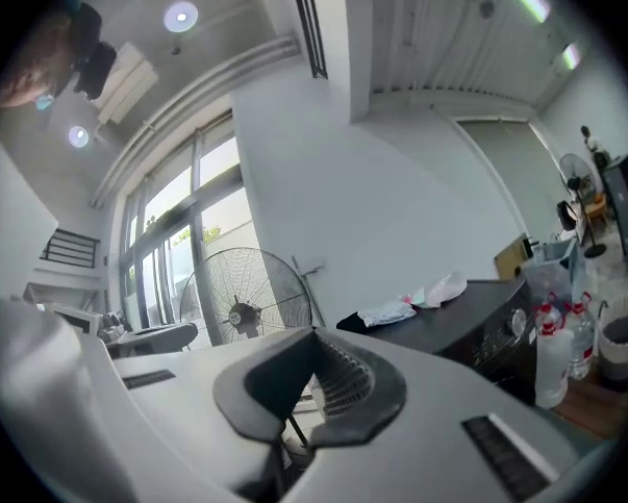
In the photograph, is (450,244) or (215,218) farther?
(215,218)

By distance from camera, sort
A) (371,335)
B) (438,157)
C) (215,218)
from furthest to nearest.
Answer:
1. (215,218)
2. (438,157)
3. (371,335)

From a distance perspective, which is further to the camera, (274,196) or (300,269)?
(274,196)

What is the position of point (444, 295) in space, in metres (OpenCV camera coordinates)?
(0.429, 0.144, 0.420)

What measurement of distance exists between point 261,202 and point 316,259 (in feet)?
2.17

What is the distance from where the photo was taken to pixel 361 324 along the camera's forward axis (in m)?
0.60

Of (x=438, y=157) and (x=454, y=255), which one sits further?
(x=438, y=157)

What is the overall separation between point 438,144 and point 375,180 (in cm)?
83.8

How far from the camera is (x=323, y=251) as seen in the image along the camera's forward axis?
3.557 ft

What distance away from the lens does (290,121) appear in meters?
1.39

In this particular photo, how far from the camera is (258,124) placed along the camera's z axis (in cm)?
147.1

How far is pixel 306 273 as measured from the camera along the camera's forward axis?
1.06 metres

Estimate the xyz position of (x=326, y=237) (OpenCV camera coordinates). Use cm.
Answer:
(8.7, -9.5, 109.7)

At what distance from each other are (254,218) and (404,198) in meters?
1.18

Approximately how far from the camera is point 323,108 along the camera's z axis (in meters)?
1.35

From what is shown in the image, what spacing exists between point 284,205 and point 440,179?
1293 mm

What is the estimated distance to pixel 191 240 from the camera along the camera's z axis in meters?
1.70

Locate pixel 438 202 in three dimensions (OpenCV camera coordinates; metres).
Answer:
(0.960, -0.382, 0.995)

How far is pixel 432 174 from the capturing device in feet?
3.41

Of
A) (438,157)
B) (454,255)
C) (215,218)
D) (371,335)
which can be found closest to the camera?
(371,335)

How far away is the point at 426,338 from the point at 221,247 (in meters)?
1.92

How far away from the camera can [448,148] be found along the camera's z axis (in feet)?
3.45

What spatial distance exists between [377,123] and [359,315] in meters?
1.67
